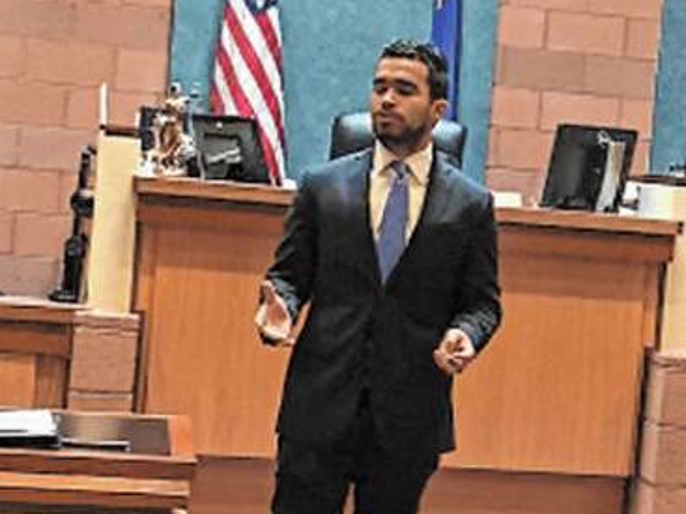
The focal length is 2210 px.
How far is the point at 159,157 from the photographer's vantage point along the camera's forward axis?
22.4 ft

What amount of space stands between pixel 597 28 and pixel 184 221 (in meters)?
3.77

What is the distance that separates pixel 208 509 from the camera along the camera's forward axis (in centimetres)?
673

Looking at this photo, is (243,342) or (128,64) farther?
(128,64)

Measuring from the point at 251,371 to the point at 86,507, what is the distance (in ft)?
11.7

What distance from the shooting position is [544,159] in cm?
981

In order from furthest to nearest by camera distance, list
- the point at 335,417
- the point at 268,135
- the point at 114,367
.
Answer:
the point at 268,135
the point at 114,367
the point at 335,417

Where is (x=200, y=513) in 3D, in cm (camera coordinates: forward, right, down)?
(673, -44, 78)

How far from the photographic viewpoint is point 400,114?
4.63 metres

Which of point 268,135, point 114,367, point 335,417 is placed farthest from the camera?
point 268,135

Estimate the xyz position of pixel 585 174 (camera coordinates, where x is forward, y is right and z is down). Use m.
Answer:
(7.02, 0.77, -0.26)

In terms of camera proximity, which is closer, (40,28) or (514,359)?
(514,359)

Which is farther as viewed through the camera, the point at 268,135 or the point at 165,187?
the point at 268,135

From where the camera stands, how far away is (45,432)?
12.1 ft

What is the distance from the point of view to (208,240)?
6584mm

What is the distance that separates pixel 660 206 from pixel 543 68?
2860 millimetres

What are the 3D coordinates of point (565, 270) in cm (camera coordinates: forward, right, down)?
(681, 68, 4)

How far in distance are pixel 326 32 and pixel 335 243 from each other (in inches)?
197

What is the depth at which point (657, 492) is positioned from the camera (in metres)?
6.70

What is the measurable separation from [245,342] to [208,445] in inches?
12.9

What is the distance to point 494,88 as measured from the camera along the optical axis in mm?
9767

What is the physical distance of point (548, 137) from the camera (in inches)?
388

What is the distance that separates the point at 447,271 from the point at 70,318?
198 cm
